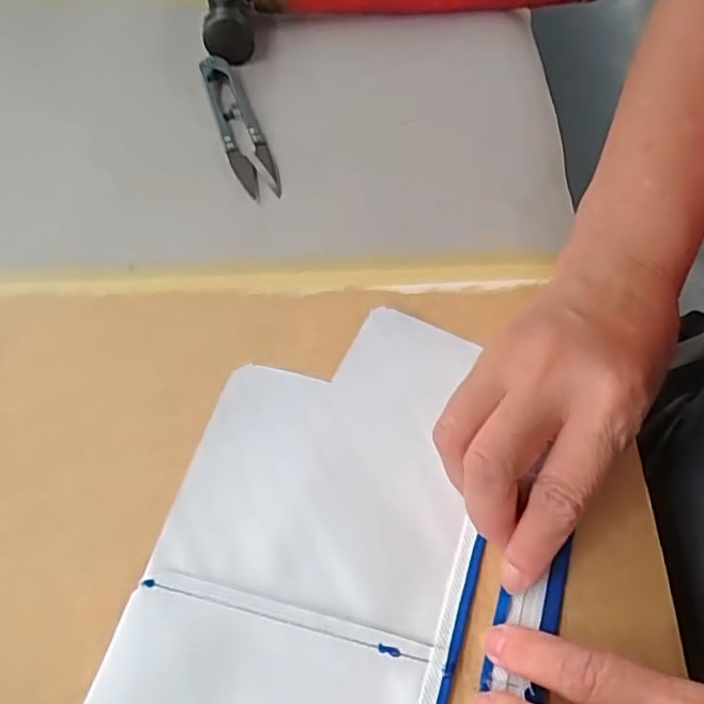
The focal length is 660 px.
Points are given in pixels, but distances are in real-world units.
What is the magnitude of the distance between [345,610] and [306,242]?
0.194 m

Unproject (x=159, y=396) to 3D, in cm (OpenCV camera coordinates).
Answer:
(-8.6, 2.1, 30.8)

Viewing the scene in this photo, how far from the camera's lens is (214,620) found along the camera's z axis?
0.837 feet

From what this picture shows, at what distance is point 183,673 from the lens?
24.6cm

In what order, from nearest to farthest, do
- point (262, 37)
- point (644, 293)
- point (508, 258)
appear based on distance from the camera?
1. point (644, 293)
2. point (508, 258)
3. point (262, 37)

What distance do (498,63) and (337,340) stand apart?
230mm

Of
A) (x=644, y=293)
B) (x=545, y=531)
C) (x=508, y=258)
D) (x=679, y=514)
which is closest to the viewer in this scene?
(x=545, y=531)

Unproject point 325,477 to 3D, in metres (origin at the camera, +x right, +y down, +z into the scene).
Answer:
(-0.011, 0.055, 0.281)

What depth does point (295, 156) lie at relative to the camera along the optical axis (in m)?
0.372

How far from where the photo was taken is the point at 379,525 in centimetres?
27.0

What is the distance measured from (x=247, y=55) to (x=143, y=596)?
0.309 m

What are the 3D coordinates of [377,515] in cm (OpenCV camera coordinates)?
(1.1, 6.9, 27.2)

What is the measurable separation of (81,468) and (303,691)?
0.438 feet

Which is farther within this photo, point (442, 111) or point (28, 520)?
point (442, 111)

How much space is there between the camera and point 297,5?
1.396 ft

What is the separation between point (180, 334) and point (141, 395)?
0.035 m

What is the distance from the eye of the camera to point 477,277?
1.089 ft

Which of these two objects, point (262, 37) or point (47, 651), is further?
point (262, 37)

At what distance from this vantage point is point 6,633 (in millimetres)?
264

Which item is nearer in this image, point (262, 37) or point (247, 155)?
point (247, 155)

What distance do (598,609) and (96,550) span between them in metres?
0.207

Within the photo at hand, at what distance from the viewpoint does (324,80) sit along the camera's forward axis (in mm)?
403

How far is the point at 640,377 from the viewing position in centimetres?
22.3
